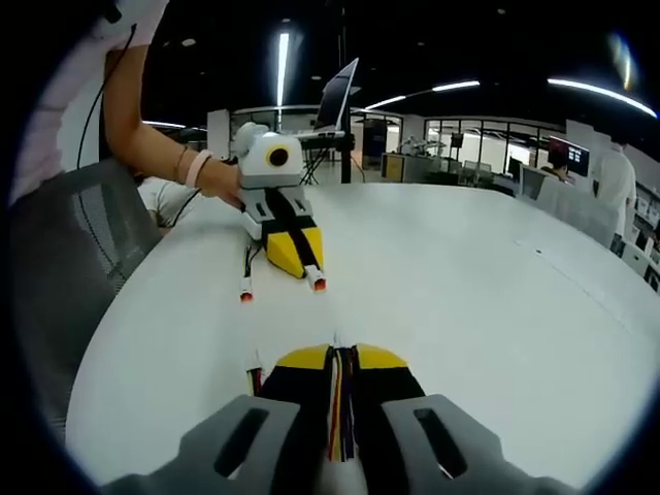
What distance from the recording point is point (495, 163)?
145.24 inches

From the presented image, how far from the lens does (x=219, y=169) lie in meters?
0.256

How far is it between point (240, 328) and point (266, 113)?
6.425 meters

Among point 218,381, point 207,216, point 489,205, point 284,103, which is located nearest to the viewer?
point 218,381

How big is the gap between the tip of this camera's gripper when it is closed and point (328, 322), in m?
0.029

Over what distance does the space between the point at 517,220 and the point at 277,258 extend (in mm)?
572

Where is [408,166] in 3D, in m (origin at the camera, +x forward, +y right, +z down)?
(4.164, 1.520, -1.789)

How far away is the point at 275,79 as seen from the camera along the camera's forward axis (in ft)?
11.667

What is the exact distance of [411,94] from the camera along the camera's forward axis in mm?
4077

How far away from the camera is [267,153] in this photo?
0.709 ft

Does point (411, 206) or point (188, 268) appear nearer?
point (188, 268)

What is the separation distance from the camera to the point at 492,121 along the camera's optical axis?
11.689 feet

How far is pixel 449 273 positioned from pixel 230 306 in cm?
21.1

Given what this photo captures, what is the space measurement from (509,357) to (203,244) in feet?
1.163

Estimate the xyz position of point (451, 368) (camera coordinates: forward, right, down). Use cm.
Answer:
(10.9, 7.2, 7.4)

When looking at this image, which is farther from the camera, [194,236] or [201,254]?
[194,236]

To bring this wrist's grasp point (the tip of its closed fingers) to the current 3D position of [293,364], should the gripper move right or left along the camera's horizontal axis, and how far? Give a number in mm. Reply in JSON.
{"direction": "left", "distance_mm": 30}

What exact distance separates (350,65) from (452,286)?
659mm

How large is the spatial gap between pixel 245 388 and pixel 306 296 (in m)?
0.092

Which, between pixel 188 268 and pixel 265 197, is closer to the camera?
pixel 188 268

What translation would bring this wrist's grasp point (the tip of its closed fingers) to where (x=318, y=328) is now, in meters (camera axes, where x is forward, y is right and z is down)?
(0.017, -0.024, -0.002)

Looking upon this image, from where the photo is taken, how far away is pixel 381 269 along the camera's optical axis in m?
0.215

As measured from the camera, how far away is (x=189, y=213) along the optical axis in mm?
397

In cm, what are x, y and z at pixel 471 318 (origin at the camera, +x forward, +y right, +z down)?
(14.7, 11.0, 5.4)

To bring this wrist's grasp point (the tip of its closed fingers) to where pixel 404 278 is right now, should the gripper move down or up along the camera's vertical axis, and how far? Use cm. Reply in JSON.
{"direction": "up", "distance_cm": 2.9}

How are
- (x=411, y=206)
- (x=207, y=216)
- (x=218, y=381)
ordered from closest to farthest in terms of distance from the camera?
1. (x=218, y=381)
2. (x=207, y=216)
3. (x=411, y=206)

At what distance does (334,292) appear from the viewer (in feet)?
0.596
